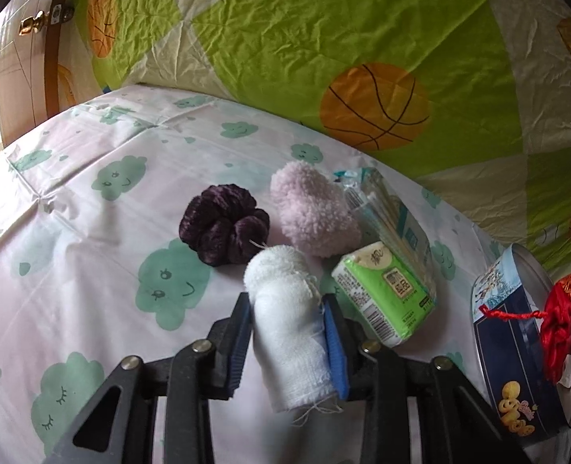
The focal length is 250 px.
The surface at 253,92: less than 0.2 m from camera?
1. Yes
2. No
2

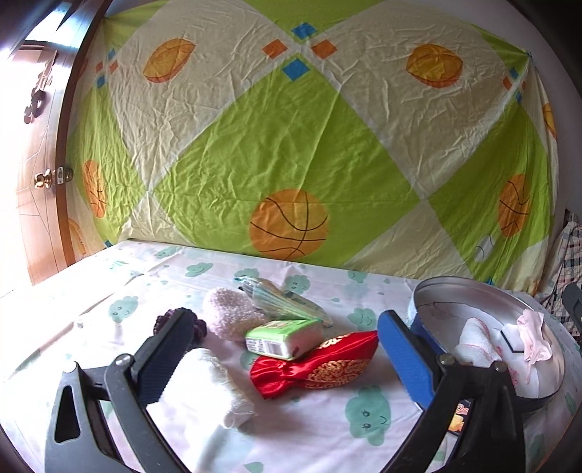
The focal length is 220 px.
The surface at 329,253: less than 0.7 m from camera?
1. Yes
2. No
1

